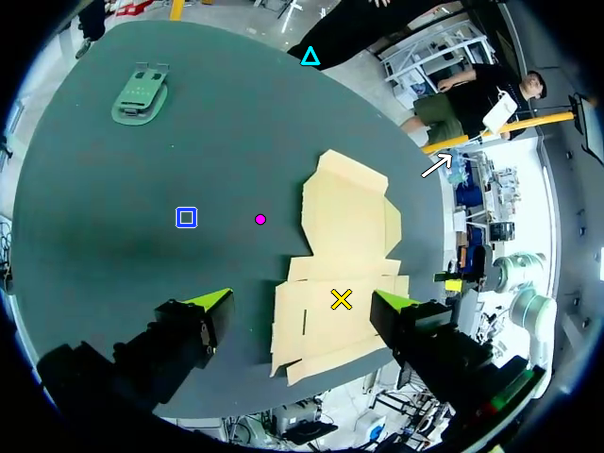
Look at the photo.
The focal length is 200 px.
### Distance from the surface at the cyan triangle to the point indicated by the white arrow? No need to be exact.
around 3290 millimetres

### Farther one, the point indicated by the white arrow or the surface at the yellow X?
the point indicated by the white arrow

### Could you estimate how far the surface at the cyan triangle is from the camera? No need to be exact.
around 862 millimetres

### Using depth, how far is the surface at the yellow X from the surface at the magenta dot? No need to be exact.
around 194 millimetres

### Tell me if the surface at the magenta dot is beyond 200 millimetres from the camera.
yep

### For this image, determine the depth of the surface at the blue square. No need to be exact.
around 207 millimetres

